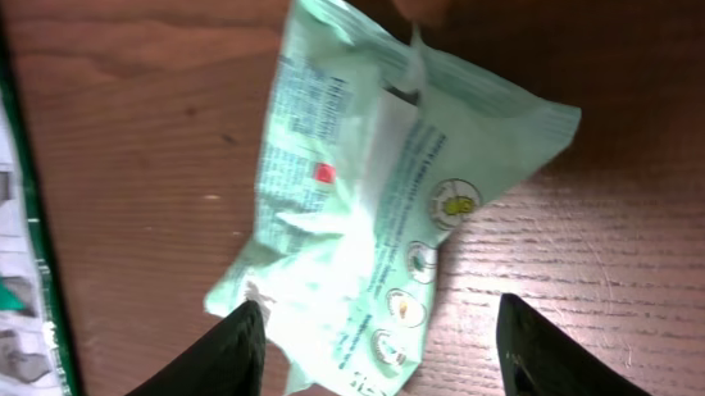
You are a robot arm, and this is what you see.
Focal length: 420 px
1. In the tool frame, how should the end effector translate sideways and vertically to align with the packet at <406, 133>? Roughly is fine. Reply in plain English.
The in-plane displacement from the gripper axis to the packet at <406, 133> amounts to 0.01 metres to the right and 0.04 metres up.
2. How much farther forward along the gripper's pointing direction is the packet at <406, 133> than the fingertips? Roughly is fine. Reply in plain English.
For the fingertips to be even with the packet at <406, 133>, the arm must advance 0.03 metres.
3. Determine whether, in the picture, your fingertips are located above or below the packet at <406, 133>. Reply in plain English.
In the picture, the fingertips are below the packet at <406, 133>.
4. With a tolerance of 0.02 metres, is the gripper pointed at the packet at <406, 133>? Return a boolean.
false
